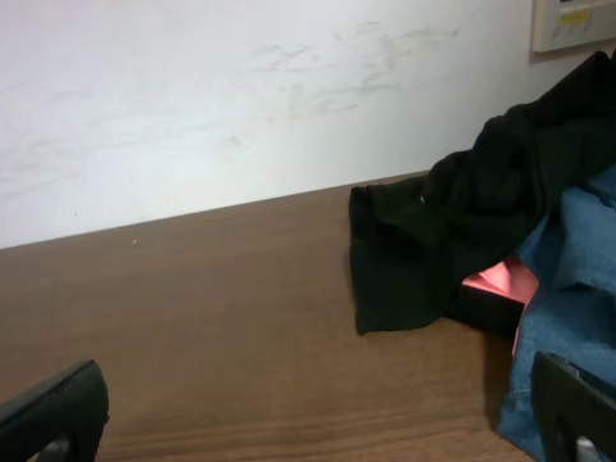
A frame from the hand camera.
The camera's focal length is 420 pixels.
fingertip-to-crumpled black shirt seen at <474, 218> distance:
27.7 cm
